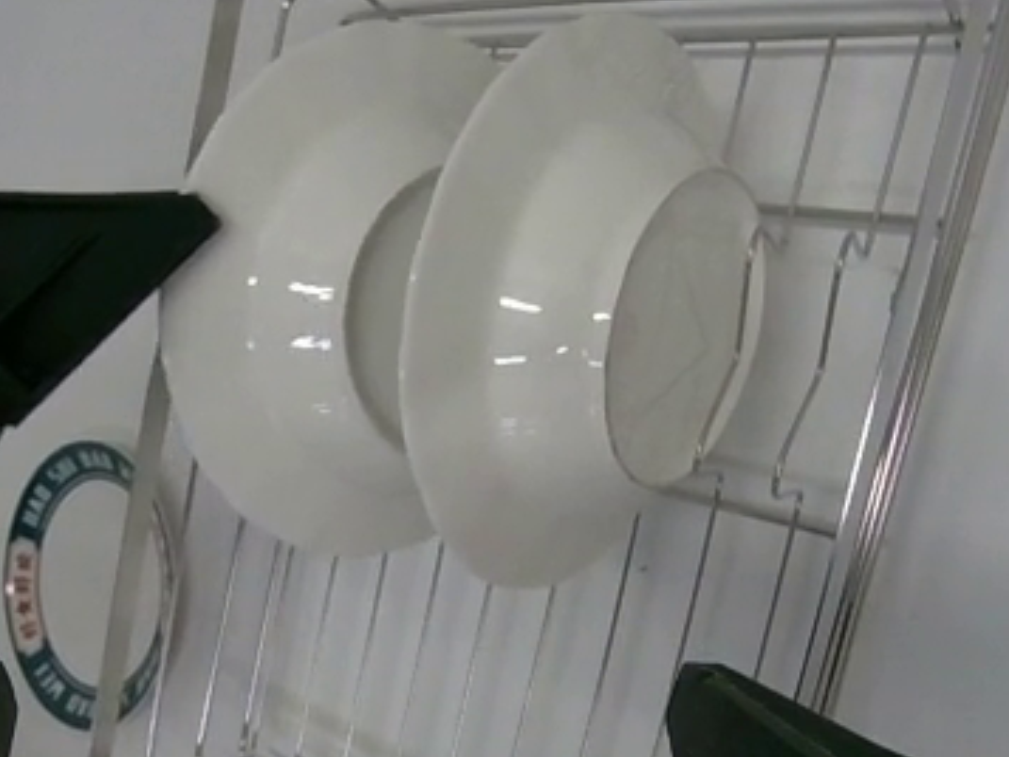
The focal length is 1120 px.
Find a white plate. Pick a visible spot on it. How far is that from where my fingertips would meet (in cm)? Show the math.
Where the fingertips would meet: pixel (330, 686), depth ≈ 14.9 cm
White plate: pixel (320, 159), depth ≈ 33.4 cm
Ahead = object depth − fingertip depth = 33.4 − 14.9 = 18.5 cm
Right of the fingertips ≈ -0.6 cm
Down from the fingertips ≈ -13.2 cm
Total distance = √(ahead² + right² + down²) = √(18.5² + (-0.6)² + (-13.2)²) = 22.7 cm
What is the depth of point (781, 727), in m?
0.115
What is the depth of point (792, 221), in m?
0.417
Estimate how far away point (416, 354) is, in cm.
30.4
